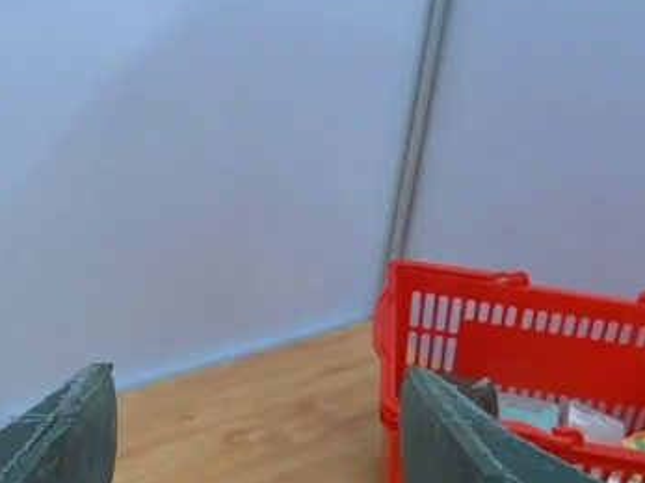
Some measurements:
Not the pixel distance, the real one: how far is the surface at <538, 307> from the surface at <354, 277>, in mm? A rough figure will do. Answer in a sentence. Answer: From the surface at <538, 307> to the surface at <354, 277> it is 418mm.
how far away is the surface at <441, 134> from the surface at <359, 348>
Use mm. A rough figure will do. Answer in a sentence. Answer: The actual distance between the surface at <359, 348> and the surface at <441, 134> is close to 341mm.
How far is the surface at <387, 352> located from the surface at <549, 197>, in mm? A rough figure will do. Answer in a sentence. Answer: The Euclidean distance from the surface at <387, 352> to the surface at <549, 197> measures 462mm.
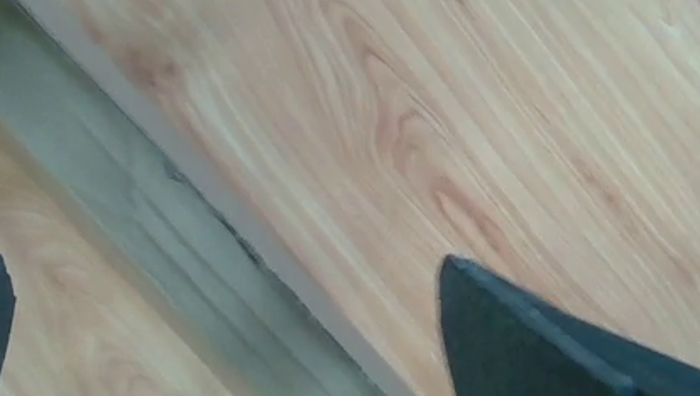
Not the pixel distance, the real one: how far is the surface at <158, 36> from the surface at <410, 90>, in mm? A rough figure will do. Answer in a sentence. Answer: From the surface at <158, 36> to the surface at <410, 90> it is 140mm.
how far away is the surface at <249, 247> from the surface at <320, 48>
Use mm. A rough figure will do. Answer in a sentence. Answer: The actual distance between the surface at <320, 48> and the surface at <249, 247> is close to 197mm.
How far is the surface at <535, 34> located from the surface at <560, 85>, in mm? A rough figure will do. Answer in a sentence. Answer: The Euclidean distance from the surface at <535, 34> to the surface at <560, 85> measures 33mm.
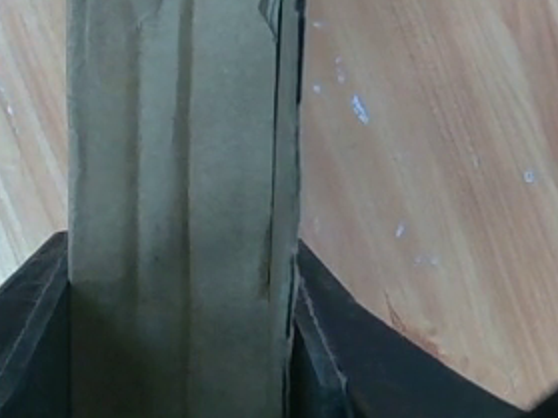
Not the pixel distance, the real one: how far is the surface at <39, 299> from the surface at <171, 81>, in mm? A rough figure will do. Answer in a sentence. Answer: From the surface at <39, 299> to the surface at <171, 81> it is 33mm.
how far away is the surface at <427, 251> from the surface at <433, 31>
Use mm. A rough figure will do. Answer in a sentence. Answer: The actual distance between the surface at <433, 31> and the surface at <427, 251> is close to 64mm.
How far is the surface at <441, 13> located from the surface at <461, 287>, in mm? A rough figure will do. Answer in a sentence. Answer: The Euclidean distance from the surface at <441, 13> to the surface at <461, 287> measures 81mm.
